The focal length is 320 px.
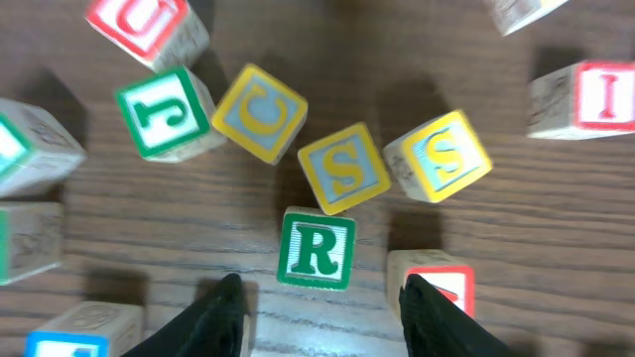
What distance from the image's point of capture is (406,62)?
164mm

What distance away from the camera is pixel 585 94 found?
0.138 metres

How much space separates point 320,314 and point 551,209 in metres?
0.133

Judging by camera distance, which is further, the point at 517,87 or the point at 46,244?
the point at 517,87

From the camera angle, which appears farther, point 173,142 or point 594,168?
point 594,168

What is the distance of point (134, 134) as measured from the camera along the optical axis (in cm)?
12.7

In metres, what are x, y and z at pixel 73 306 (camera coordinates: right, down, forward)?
(-0.120, 0.062, 0.155)

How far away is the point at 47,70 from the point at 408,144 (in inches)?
6.81

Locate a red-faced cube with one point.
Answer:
[437, 280]

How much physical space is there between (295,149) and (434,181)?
0.221 feet

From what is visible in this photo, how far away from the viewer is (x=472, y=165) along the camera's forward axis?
0.445 ft

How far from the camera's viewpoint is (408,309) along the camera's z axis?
0.088m

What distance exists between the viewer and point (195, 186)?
0.158 metres

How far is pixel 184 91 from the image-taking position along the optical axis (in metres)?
0.128

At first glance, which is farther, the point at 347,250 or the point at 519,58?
the point at 519,58

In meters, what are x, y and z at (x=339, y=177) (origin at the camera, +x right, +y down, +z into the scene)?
(0.008, -0.001, 0.132)

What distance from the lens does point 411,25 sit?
164mm
